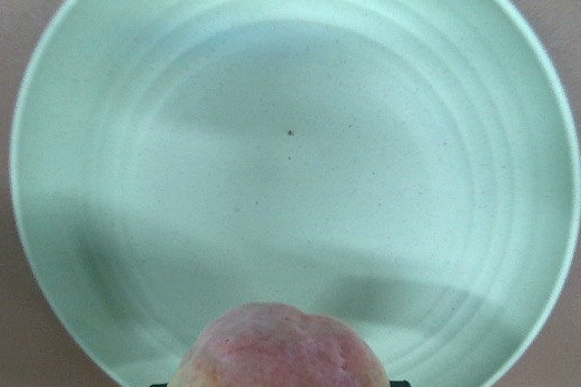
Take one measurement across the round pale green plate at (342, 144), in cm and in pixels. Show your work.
Actual span ≈ 22.6 cm
Edge pixels: (13, 195), (580, 195)
Span in pixels = 580 − 13 = 567 px
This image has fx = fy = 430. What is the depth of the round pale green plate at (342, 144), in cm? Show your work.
Distance = focal length × actual span / span in pixels = 430 × 22.6 / 567 = 17.1 cm
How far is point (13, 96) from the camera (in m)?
0.188
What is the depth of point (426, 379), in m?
0.202
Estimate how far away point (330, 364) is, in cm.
12.6
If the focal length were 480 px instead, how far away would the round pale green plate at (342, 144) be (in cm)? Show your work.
Distance = focal length × actual span / span in pixels = 480 × 22.6 / 567 = 19.1 cm
